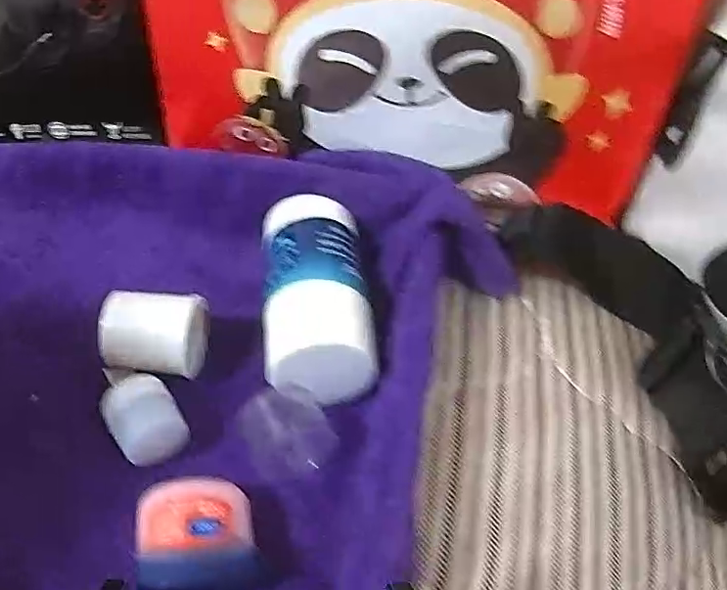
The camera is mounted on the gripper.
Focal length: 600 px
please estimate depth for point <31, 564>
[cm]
15.4 cm
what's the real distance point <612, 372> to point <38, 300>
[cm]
24.7 cm
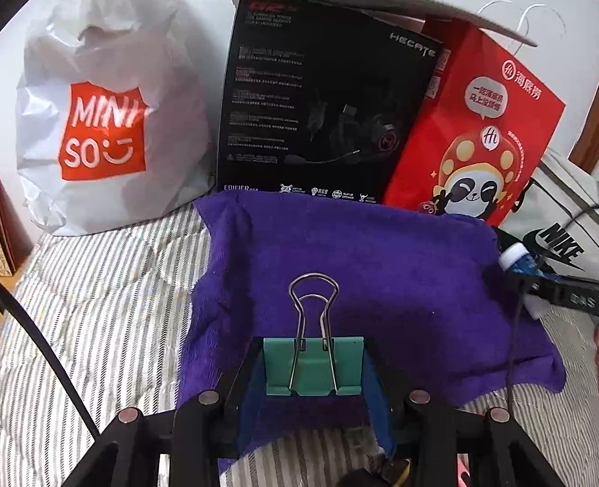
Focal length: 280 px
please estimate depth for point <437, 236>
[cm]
31.3 cm
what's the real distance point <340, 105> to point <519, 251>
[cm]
23.4 cm
